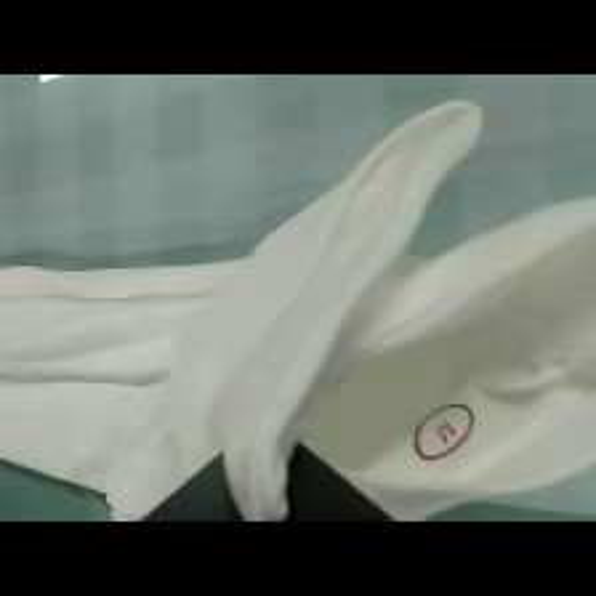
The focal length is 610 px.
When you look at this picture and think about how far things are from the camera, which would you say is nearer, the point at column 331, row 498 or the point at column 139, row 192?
the point at column 331, row 498
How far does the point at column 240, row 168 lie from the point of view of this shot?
14.2 inches
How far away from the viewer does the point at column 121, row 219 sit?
16.5 inches
